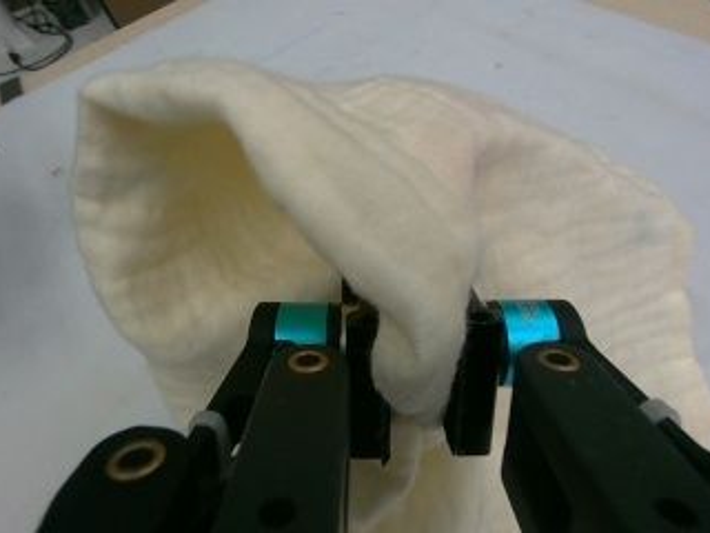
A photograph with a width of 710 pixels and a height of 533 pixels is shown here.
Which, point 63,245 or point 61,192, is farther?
point 61,192

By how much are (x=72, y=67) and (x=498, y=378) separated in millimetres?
478

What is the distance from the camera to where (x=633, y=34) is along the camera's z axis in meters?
0.308

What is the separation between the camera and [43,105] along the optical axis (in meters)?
0.387

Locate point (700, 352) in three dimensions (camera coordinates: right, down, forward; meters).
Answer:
(0.132, 0.033, 0.184)

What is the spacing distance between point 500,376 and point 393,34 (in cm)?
33.3

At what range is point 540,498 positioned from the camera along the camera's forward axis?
0.064m

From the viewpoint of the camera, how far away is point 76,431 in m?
0.210

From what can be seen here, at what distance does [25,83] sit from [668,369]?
51.8 centimetres

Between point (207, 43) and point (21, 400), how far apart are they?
1.010 ft

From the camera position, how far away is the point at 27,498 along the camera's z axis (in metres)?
0.196

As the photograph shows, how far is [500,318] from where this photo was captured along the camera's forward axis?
0.084 m

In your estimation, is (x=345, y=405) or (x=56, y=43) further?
(x=56, y=43)

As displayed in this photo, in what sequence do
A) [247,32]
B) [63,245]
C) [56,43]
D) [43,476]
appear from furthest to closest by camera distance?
[56,43] > [247,32] > [63,245] > [43,476]

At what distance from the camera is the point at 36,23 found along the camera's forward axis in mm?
1844

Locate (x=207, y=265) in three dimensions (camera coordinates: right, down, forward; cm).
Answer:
(-4.3, 0.0, 14.0)

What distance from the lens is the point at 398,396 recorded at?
0.084m

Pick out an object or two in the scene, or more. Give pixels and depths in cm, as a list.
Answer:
- cream cloth (371,243): 8.1 cm
